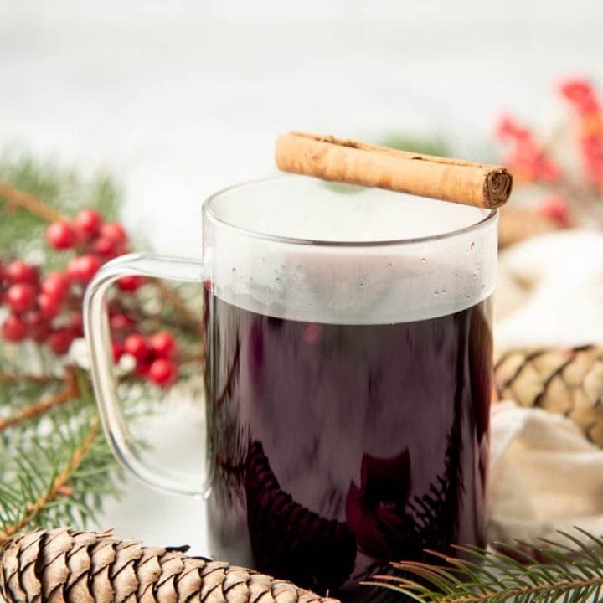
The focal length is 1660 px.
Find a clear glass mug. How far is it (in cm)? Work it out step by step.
Position in the image: (329, 378)
Opposite edges: (319, 180), (342, 595)
Size in the image = sqrt((342 - 319)^2 + (595 - 180)^2) = 416 px
Actual size ≈ 11.4 cm
Depth = focal length * actual size / size in the image = 1660 * 11.4 / 416 = 45.5 cm
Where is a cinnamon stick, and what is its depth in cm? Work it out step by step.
Position in the image: (393, 170)
Opposite edges: (275, 148), (510, 190)
Size in the image = sqrt((510 - 275)^2 + (190 - 148)^2) = 239 px
Actual size ≈ 6.7 cm
Depth = focal length * actual size / size in the image = 1660 * 6.7 / 239 = 46.5 cm
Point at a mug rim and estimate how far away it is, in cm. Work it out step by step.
Position in the image: (325, 242)
Opposite edges: (202, 209), (493, 219)
Size in the image = sqrt((493 - 202)^2 + (219 - 209)^2) = 291 px
Actual size ≈ 7.9 cm
Depth = focal length * actual size / size in the image = 1660 * 7.9 / 291 = 45.1 cm
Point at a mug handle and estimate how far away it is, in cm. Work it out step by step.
Position in the image: (105, 363)
Opposite edges: (124, 255), (139, 478)
Size in the image = sqrt((139 - 124)^2 + (478 - 255)^2) = 224 px
Actual size ≈ 6.7 cm
Depth = focal length * actual size / size in the image = 1660 * 6.7 / 224 = 49.7 cm
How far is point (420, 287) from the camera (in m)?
0.443
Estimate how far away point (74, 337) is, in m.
0.592
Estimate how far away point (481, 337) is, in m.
0.463
